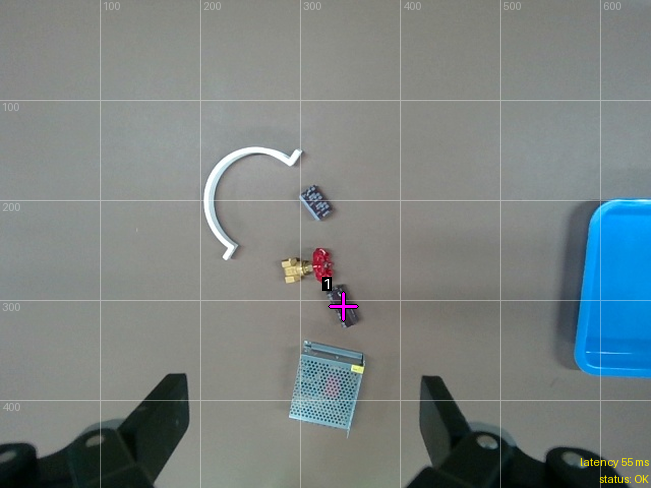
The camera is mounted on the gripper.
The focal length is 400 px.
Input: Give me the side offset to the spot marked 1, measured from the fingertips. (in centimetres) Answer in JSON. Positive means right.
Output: {"right_cm": 3.2}
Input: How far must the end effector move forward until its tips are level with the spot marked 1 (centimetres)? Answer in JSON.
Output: {"value_cm": 43.2}
